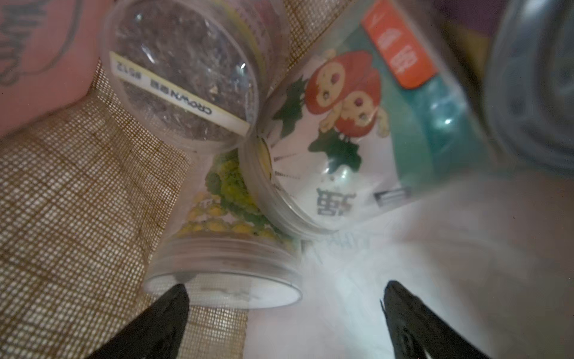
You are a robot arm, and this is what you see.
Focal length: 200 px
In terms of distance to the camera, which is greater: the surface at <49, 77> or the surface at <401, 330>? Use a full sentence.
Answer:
Of the surface at <49, 77> and the surface at <401, 330>, the one farther from the camera is the surface at <49, 77>.
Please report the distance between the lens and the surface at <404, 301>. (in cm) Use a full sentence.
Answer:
The distance from the camera to the surface at <404, 301> is 7.9 cm.
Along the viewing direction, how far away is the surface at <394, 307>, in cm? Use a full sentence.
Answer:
From the lens, the surface at <394, 307> is about 8.6 cm away.
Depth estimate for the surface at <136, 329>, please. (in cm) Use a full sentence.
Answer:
The scene depth at the surface at <136, 329> is 6.6 cm.
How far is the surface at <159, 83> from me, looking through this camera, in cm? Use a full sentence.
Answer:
The surface at <159, 83> appears at a camera distance of 8.0 cm.
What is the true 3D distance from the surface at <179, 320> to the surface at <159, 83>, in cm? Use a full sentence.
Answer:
Between the surface at <179, 320> and the surface at <159, 83>, the distance is 9.3 cm.
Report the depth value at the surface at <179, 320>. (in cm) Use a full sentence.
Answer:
Along the camera's viewing axis, the surface at <179, 320> is 8.7 cm out.
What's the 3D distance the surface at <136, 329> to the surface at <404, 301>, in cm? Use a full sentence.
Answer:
In the real scene, the surface at <136, 329> and the surface at <404, 301> are separated by 9.7 cm, point to point.
